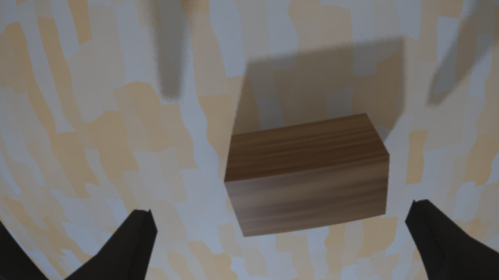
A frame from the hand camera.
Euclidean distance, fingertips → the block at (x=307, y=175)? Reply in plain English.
Straight-line range from the fingertips to the block at (x=307, y=175): 0.8 inches.
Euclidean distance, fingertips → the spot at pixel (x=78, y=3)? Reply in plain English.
Straight-line range from the fingertips to the spot at pixel (x=78, y=3): 4.6 inches.
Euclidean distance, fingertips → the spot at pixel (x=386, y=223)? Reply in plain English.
Straight-line range from the fingertips to the spot at pixel (x=386, y=223): 3.3 inches.
